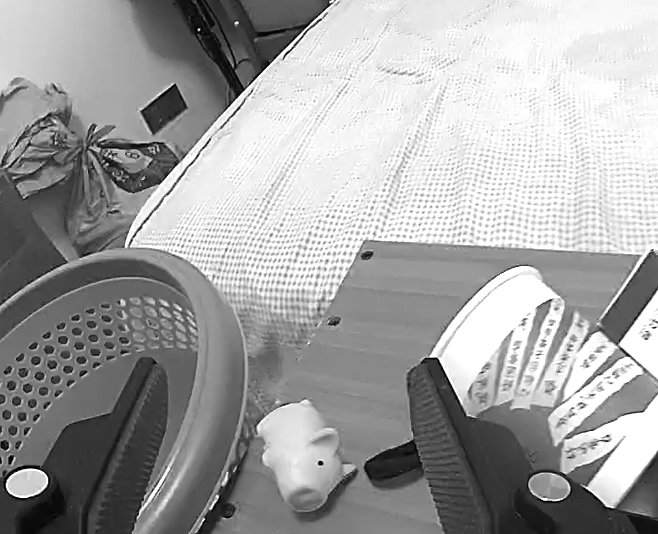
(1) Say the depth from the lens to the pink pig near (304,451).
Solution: 8.6 in
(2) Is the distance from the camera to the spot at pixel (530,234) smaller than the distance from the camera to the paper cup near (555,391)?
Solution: No
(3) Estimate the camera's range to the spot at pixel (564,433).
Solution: 6.4 in
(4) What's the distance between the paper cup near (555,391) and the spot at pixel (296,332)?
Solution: 13.7 in
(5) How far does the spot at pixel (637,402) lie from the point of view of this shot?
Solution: 6.2 in
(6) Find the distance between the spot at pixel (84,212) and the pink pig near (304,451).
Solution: 51.1 in
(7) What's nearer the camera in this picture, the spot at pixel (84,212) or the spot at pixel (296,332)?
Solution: The spot at pixel (296,332)
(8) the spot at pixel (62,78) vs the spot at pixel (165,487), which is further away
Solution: The spot at pixel (62,78)
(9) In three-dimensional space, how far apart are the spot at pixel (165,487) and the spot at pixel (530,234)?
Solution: 12.9 in
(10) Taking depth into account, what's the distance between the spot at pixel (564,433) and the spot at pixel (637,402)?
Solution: 1.0 in
